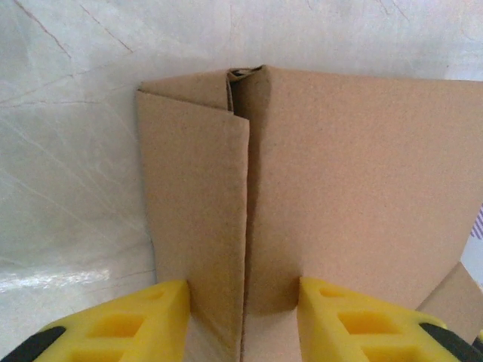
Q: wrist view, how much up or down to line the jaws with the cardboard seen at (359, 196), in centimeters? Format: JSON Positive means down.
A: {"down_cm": -2.2}
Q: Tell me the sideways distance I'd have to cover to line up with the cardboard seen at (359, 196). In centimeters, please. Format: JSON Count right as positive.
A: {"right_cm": 4.2}
